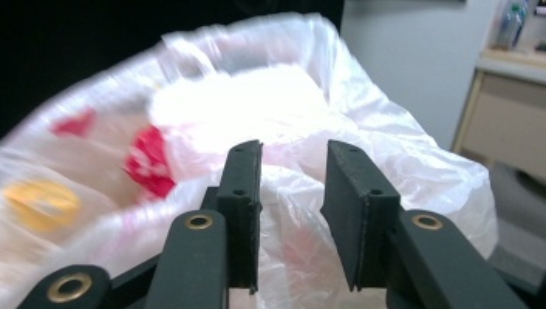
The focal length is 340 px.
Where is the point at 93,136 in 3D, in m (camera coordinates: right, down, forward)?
(-0.098, -0.010, 0.180)

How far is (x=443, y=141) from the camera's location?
1492 millimetres

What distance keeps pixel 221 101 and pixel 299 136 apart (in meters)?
0.051

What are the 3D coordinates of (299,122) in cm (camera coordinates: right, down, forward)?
(1.4, -1.7, 18.3)

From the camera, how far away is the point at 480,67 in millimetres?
1294

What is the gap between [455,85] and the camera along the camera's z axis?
4.539 feet

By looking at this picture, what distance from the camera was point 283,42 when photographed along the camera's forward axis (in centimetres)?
22.8

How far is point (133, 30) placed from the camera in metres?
1.209

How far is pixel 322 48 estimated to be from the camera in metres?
0.225

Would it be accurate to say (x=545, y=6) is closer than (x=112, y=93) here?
No

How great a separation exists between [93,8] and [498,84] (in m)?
1.485

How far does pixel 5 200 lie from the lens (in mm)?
155

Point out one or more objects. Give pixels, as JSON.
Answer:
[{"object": "thin film", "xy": [290, 193]}]

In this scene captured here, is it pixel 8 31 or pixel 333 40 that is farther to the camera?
pixel 8 31

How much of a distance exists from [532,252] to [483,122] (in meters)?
0.543

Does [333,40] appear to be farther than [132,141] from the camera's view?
Yes

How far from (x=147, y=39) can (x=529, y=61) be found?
1.395m

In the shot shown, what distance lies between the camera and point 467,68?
132.8 cm
